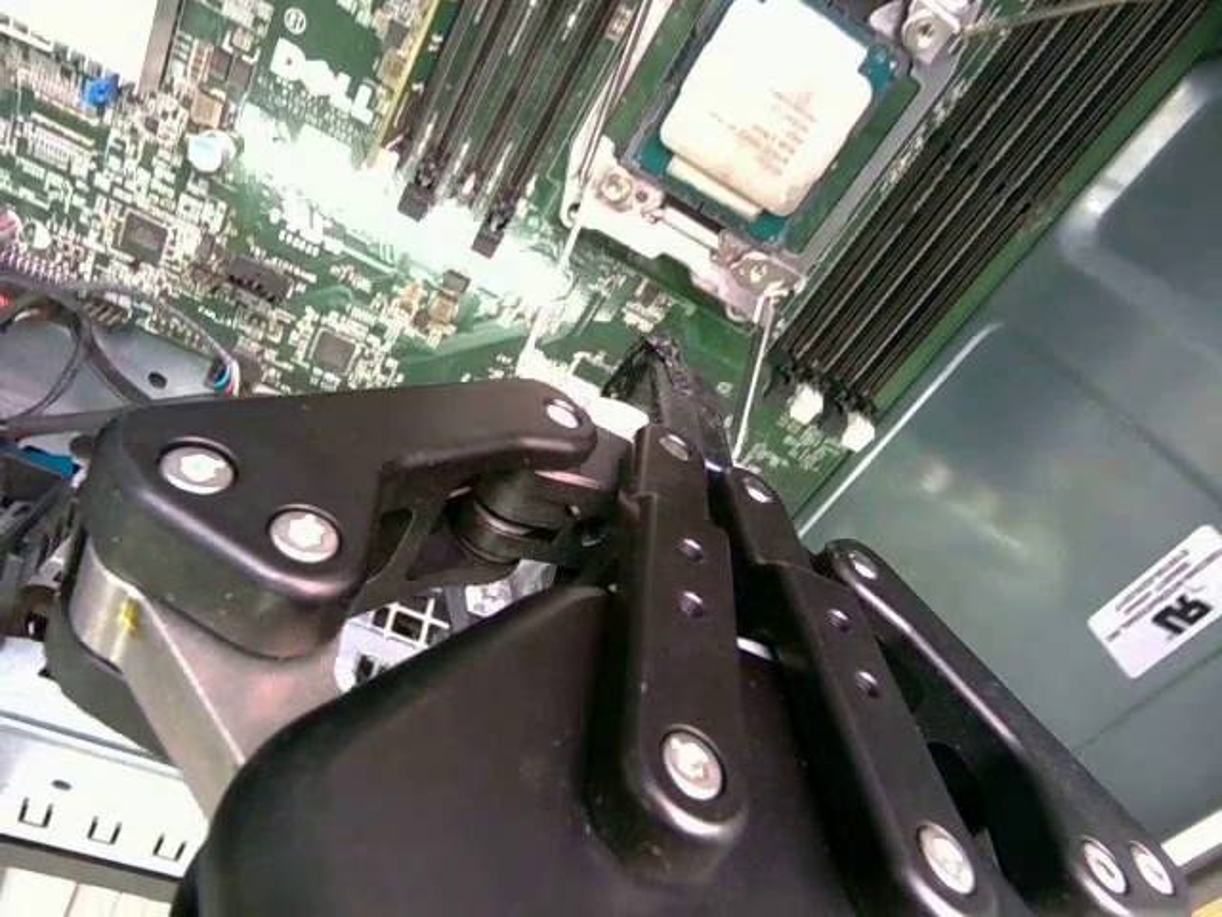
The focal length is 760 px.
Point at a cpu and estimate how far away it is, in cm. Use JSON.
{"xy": [774, 107], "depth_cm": 19.0}
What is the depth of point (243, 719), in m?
0.065
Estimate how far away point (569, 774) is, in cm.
6.7
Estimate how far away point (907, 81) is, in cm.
19.3
